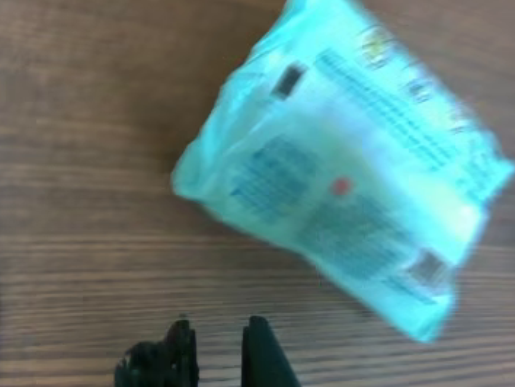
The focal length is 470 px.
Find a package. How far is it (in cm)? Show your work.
Pixel: (344, 162)
Edges: (303, 255), (419, 64)
Span in pixels = √((419 - 303)² + (255 - 64)²) = 223 px
Physical span ≈ 7.2 cm
Distance = focal length × physical span / span in pixels = 470 × 7.2 / 223 = 15.2 cm
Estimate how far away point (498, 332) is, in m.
0.235
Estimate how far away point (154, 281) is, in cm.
15.8
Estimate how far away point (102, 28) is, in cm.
13.8
